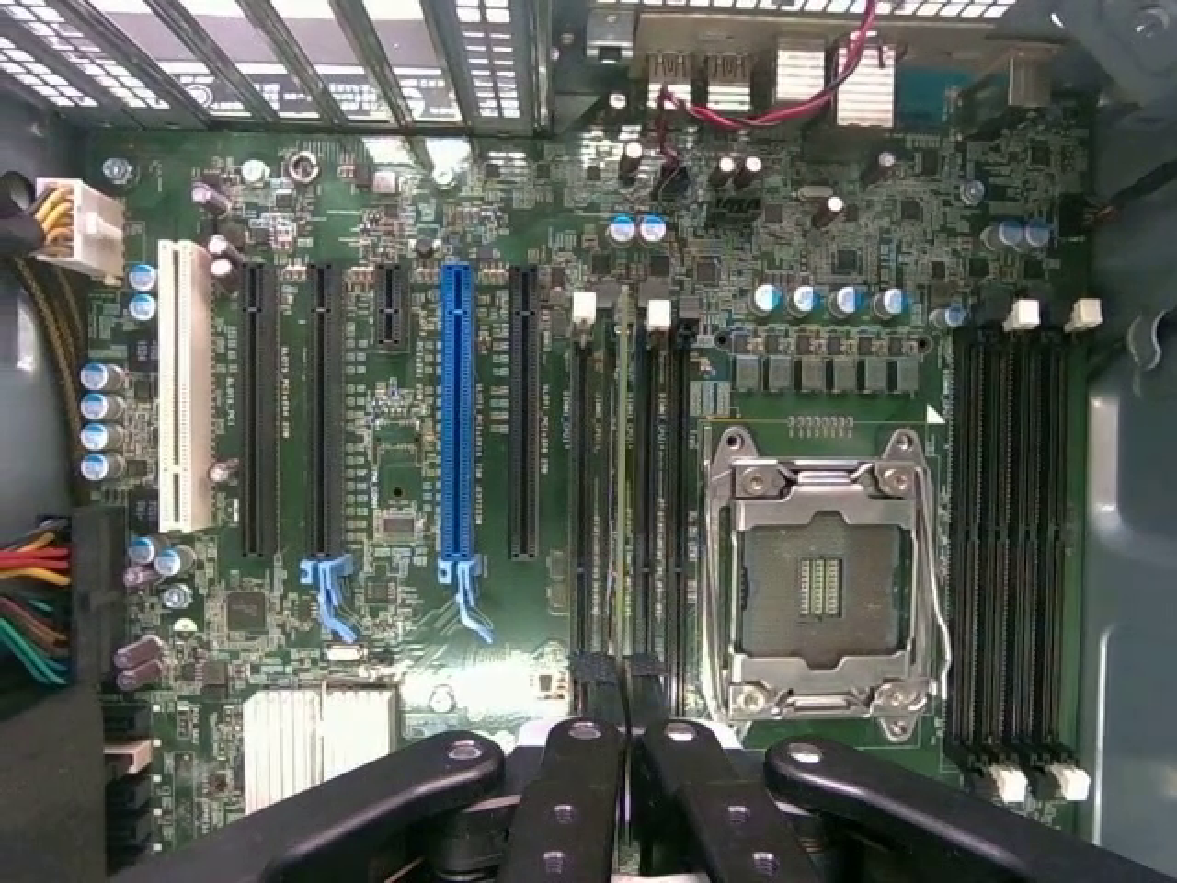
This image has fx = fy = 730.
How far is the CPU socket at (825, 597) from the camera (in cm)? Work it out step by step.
True size ≈ 8.3 cm
Opposite edges: (824, 715), (827, 458)
Size in pixels = sqrt((827 - 824)^2 + (715 - 458)^2) = 257 px
Depth = focal length * true size / size in pixels = 730 * 8.3 / 257 = 23.6 cm
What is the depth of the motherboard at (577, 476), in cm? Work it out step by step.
True size ≈ 31.8 cm
Opposite edges: (95, 491), (1082, 462)
Size in pixels = sqrt((1082 - 95)^2 + (491 - 462)^2) = 987 px
Depth = focal length * true size / size in pixels = 730 * 31.8 / 987 = 23.5 cm
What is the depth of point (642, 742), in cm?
10.9
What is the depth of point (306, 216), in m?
0.225
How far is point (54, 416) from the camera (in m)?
0.216
